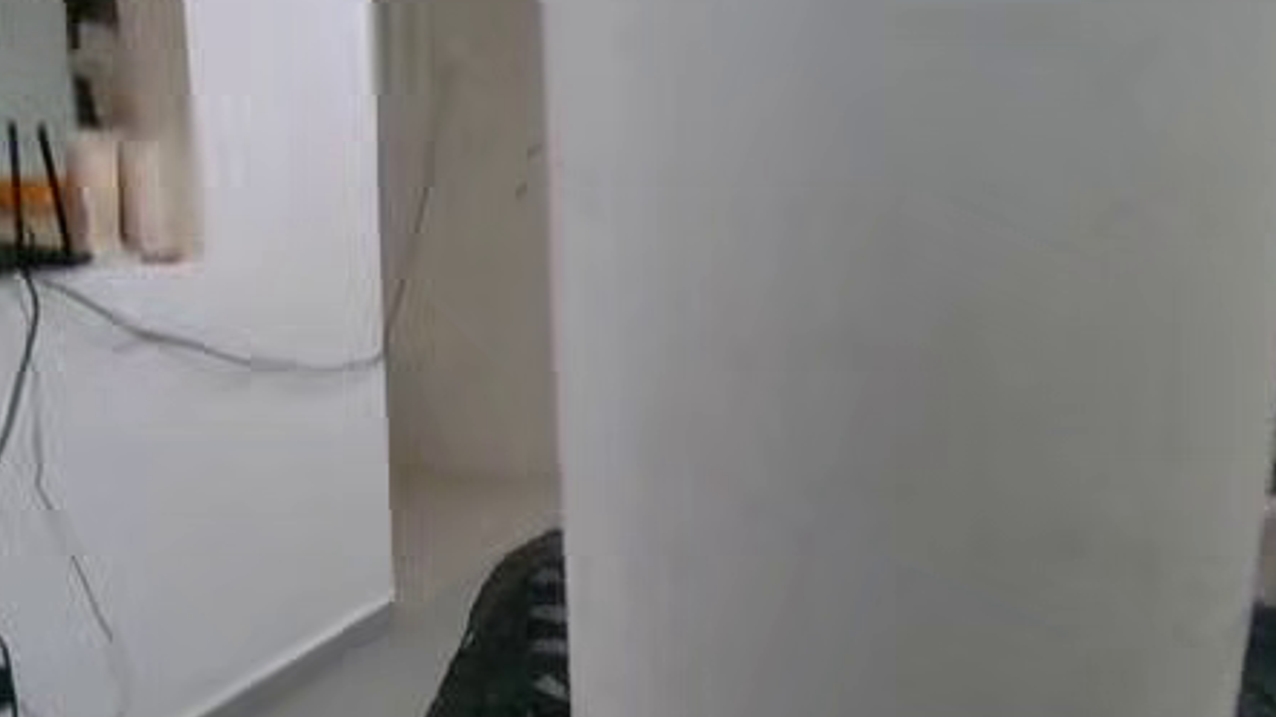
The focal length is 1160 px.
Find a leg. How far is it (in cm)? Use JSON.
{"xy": [926, 513], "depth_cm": 5.4}
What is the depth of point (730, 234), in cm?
5.5
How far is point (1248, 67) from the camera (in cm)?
5.4
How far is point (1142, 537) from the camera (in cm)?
5.6
